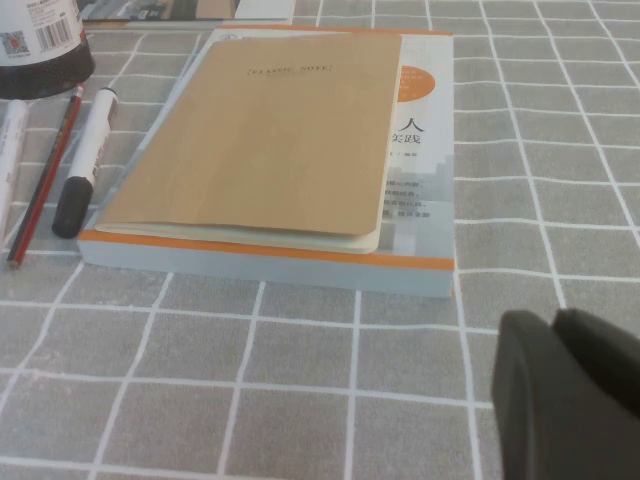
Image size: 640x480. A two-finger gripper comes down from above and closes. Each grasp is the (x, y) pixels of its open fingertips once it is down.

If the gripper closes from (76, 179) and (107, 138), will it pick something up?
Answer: No

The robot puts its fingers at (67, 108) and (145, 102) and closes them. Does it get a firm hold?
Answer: No

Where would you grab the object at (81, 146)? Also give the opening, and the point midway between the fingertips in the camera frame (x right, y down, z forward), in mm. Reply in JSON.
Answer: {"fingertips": [[63, 160], [121, 157]], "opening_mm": 35, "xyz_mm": [-135, -54, 374]}

